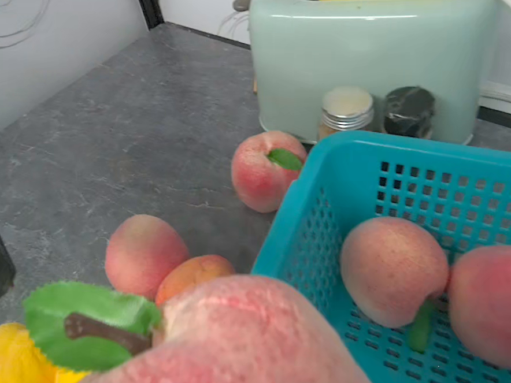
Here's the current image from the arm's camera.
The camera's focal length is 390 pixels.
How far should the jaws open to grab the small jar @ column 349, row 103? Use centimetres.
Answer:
4.1 cm.
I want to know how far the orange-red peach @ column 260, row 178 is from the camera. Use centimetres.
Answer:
36.7 cm.
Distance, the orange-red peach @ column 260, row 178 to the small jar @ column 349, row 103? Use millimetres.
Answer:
100 mm.
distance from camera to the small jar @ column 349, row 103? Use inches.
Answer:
12.9 in.
